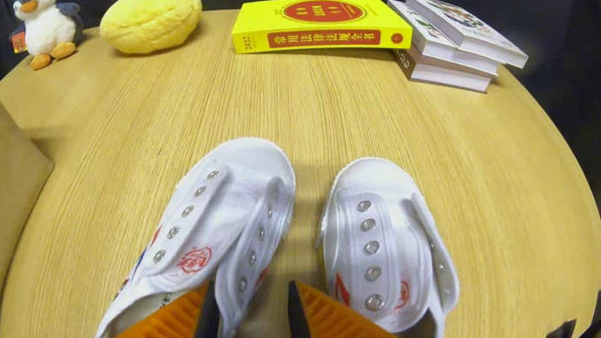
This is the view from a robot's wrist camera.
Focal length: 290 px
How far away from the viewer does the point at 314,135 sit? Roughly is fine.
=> approximately 12 in
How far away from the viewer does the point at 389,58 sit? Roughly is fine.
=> approximately 16 in
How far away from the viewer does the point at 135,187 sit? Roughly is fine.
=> approximately 9 in
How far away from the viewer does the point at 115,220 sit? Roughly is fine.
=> approximately 8 in
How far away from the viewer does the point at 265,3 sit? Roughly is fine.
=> approximately 17 in
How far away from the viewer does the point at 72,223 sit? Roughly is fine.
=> approximately 8 in
